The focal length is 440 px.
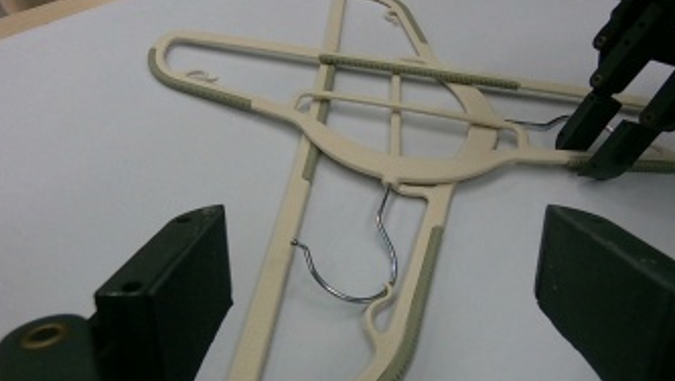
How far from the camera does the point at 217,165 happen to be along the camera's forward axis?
10.36 inches

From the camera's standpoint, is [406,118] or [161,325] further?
[406,118]

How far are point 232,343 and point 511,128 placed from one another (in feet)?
0.720

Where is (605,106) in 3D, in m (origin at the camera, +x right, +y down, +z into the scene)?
(0.160, -0.050, 0.258)

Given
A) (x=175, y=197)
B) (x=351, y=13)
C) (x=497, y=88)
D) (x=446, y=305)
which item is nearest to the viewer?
(x=446, y=305)

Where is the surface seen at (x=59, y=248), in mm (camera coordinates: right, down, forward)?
(-136, 28, 218)

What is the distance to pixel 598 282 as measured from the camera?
0.079m

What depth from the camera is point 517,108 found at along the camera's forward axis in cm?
31.3

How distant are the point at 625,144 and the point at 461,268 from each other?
12.1cm

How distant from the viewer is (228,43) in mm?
361

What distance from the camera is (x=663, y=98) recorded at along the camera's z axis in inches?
8.51

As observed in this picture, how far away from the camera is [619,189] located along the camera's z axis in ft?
0.845

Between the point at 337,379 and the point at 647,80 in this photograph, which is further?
the point at 647,80

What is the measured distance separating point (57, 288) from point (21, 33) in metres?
0.284

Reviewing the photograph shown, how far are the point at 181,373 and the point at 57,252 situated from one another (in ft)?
0.585

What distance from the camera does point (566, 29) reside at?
0.403 m

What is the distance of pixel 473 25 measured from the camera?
404 mm

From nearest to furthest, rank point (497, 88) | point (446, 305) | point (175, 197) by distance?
point (446, 305)
point (175, 197)
point (497, 88)

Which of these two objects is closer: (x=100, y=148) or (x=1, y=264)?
(x=1, y=264)

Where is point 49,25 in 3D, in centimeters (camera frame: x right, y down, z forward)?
(-24.9, -14.3, 38.9)

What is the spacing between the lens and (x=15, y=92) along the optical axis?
314 mm

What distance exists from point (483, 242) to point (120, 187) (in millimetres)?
200

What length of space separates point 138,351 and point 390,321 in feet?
0.460
